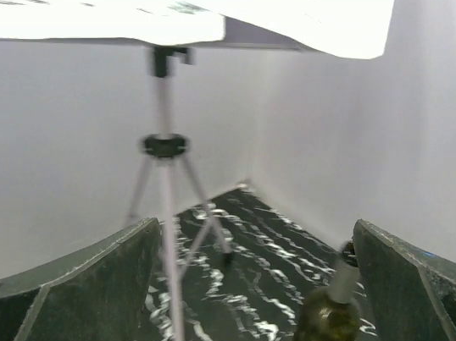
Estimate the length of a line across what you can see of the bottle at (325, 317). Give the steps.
Real size: about 6.7 cm
Opposite edges: (301, 310), (358, 328)
Size in the image = sqrt((358 - 301)^2 + (328 - 310)^2) = 60 px
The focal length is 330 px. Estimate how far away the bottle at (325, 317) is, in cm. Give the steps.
Depth = focal length * real size / size in the image = 330 * 6.7 / 60 = 36.9 cm
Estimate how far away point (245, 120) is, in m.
0.828
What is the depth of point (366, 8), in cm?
31.0
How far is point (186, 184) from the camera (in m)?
0.786
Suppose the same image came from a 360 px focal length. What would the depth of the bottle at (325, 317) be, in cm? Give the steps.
Depth = focal length * real size / size in the image = 360 * 6.7 / 60 = 40.2 cm
